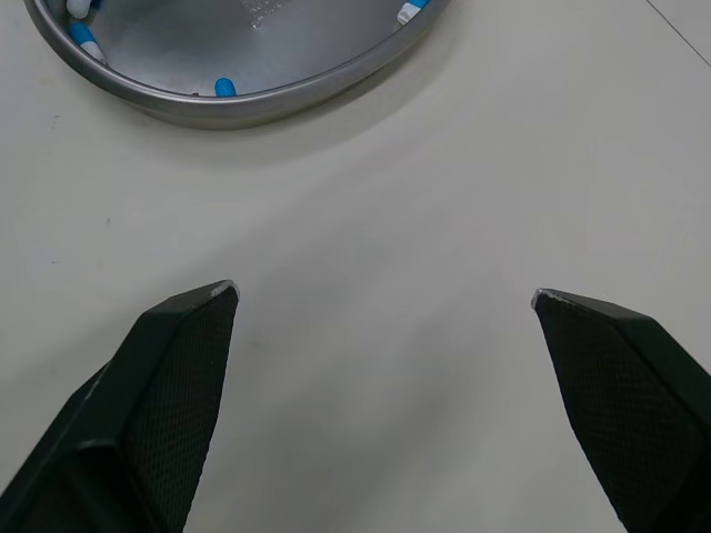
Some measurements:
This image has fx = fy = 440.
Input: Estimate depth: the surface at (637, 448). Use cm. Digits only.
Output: 7
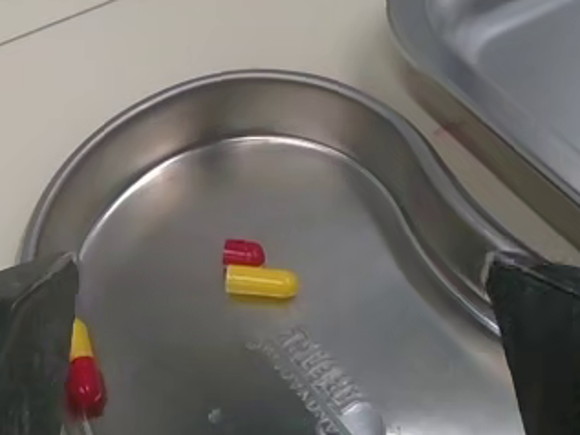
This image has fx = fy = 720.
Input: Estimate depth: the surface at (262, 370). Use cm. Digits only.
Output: 17
